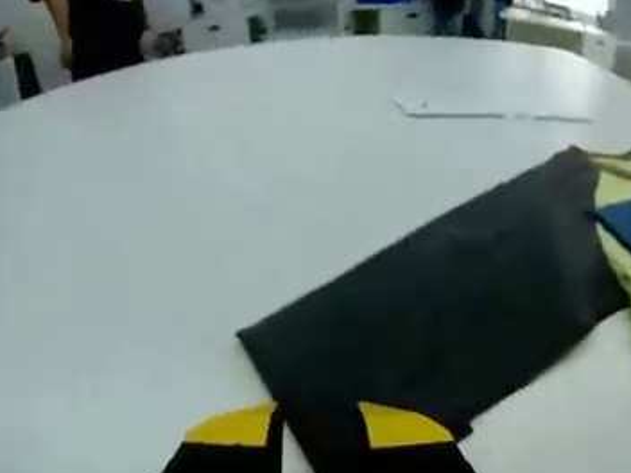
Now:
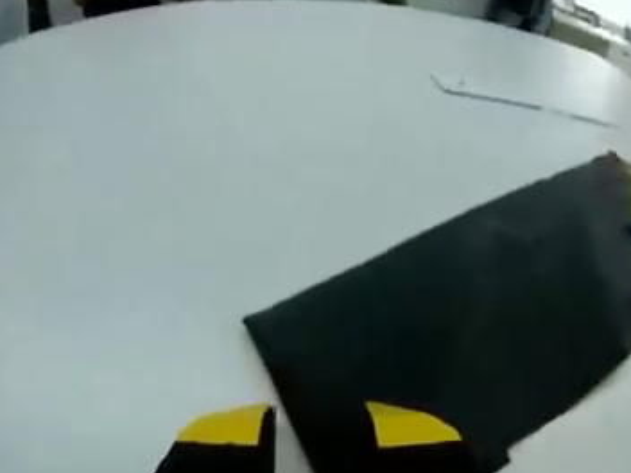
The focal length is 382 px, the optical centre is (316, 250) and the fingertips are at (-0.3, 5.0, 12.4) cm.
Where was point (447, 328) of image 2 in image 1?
[421, 326]
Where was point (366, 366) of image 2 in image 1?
[353, 366]
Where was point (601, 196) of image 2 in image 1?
[561, 189]
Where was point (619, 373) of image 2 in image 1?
[582, 347]
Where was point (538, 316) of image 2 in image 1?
[495, 306]
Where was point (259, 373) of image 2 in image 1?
[254, 380]
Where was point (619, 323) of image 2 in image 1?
[575, 304]
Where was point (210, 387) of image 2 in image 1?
[211, 395]
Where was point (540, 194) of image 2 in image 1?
[500, 198]
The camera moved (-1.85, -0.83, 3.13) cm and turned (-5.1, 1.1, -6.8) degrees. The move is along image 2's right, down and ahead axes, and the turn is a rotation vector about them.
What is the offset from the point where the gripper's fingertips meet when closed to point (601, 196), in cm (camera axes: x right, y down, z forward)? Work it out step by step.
Match in image 1: (561, 189)
Lens distortion: too large to triangulate
Depth by eye: about 23.7 cm
Right of the camera: about 22.4 cm
Down from the camera: about -4.3 cm
Offset = (right, down, depth) - fingertips = (22.4, -4.3, 23.7) - (-0.3, 5.0, 12.4) = (22.7, -9.3, 11.3) cm
Between the fingers? no
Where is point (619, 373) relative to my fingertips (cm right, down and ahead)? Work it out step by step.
Match in image 1: (582, 347)
Lens distortion: too large to triangulate
Depth by eye: about 14.3 cm
Right of the camera: about 15.6 cm
Down from the camera: about 6.4 cm
Offset = (right, down, depth) - fingertips = (15.6, 6.4, 14.3) - (-0.3, 5.0, 12.4) = (15.9, 1.4, 1.9) cm
Between the fingers? no
